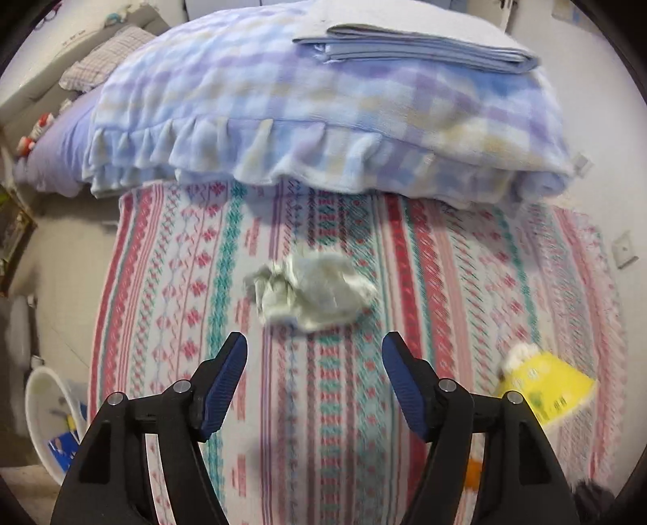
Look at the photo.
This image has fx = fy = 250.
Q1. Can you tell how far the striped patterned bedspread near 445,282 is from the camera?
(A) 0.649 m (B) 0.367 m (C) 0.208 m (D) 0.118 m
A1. C

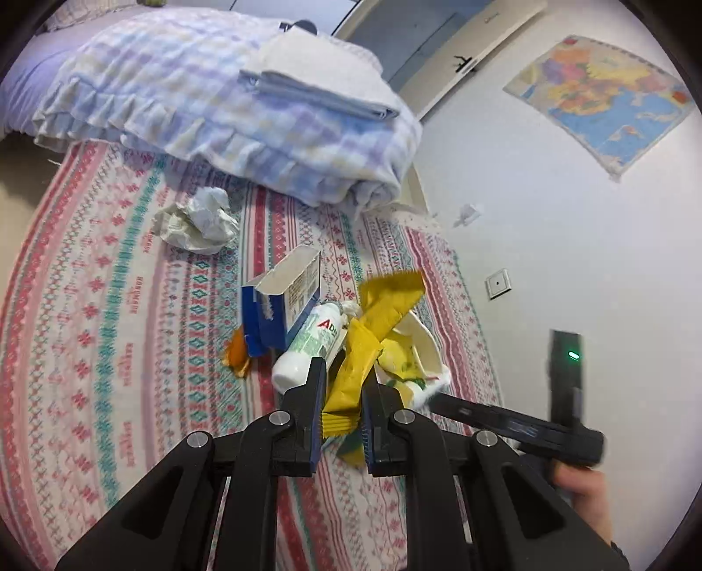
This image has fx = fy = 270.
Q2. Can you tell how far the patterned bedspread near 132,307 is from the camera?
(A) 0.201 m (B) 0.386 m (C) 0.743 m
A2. A

